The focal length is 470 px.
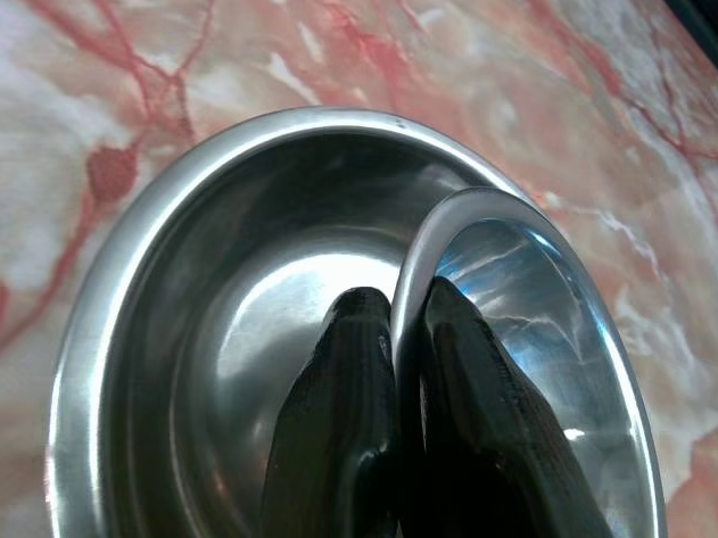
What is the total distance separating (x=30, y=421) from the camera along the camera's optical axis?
110 mm

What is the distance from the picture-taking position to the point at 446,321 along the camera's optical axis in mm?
77

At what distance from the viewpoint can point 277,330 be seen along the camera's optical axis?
5.55 inches

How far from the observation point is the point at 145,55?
0.541ft

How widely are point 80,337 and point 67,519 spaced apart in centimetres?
2.9

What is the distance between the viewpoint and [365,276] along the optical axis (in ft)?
0.58

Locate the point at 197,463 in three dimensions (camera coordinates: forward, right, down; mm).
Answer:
(117, -41, 50)

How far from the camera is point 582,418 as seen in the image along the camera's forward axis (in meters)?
0.16

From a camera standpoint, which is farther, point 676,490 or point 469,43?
point 469,43

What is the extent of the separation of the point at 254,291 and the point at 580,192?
236 mm

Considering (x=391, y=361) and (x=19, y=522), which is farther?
(x=19, y=522)

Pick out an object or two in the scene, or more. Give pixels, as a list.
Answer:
- wider steel dish [165, 337]

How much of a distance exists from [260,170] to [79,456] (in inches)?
3.01

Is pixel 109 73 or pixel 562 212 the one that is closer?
pixel 109 73

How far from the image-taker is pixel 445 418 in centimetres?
6.4

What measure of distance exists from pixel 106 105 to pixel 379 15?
160mm

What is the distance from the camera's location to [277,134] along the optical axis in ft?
0.40

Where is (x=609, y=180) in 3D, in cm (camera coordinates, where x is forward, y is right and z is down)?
(31.8, 17.6, -6.2)
